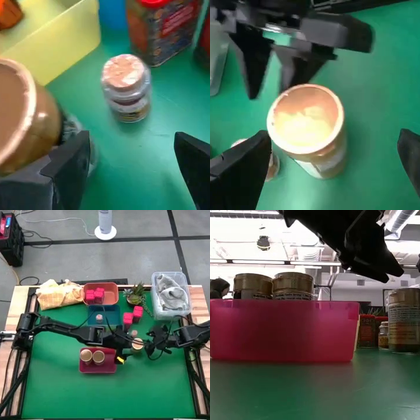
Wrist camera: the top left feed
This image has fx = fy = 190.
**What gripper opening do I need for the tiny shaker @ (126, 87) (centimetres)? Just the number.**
3.7

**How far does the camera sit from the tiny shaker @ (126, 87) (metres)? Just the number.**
0.131

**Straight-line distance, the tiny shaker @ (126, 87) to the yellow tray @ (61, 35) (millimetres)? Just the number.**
89

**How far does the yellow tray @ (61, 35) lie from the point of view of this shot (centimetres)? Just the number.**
17.5

